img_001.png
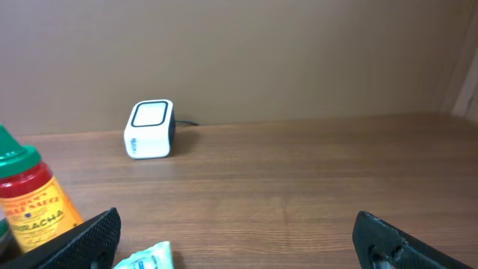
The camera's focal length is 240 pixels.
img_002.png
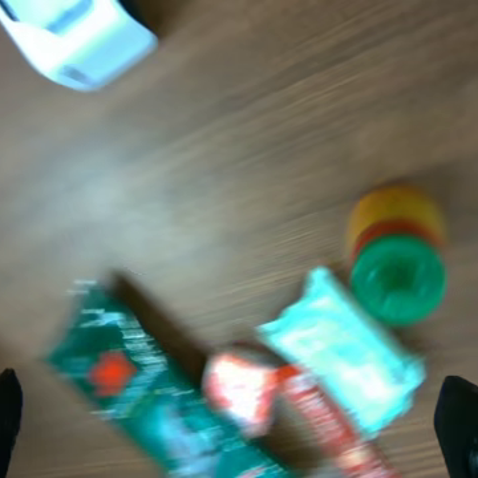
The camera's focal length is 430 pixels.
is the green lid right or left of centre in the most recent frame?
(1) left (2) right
2
